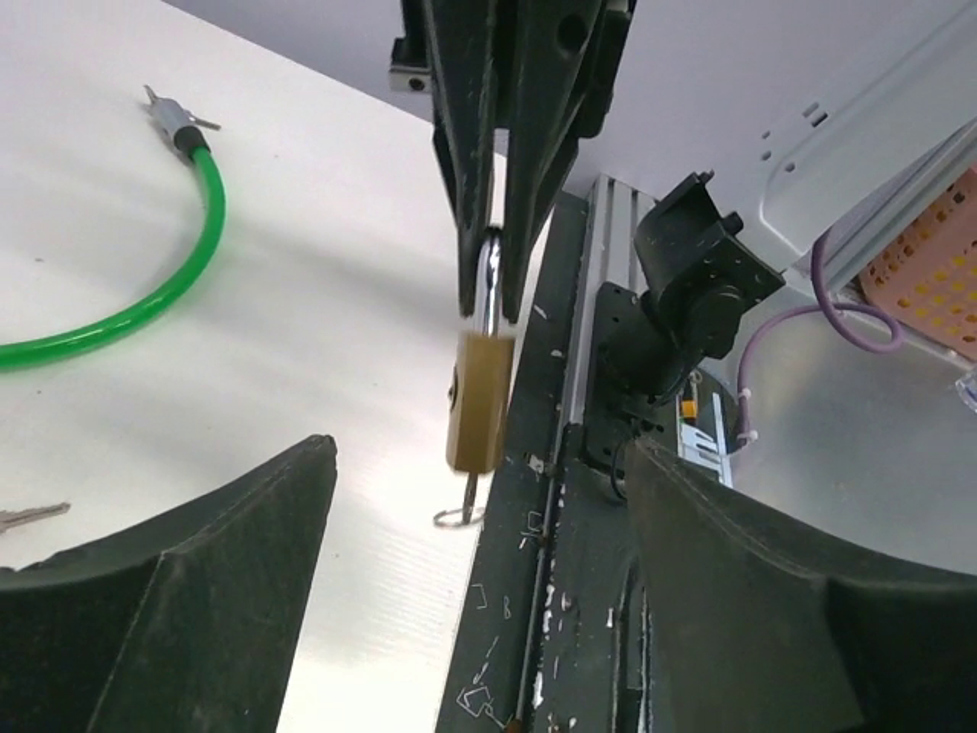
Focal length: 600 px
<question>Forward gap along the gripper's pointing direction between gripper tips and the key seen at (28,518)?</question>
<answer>3.5 centimeters</answer>
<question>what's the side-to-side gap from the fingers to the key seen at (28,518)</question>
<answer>left 19.9 centimeters</answer>
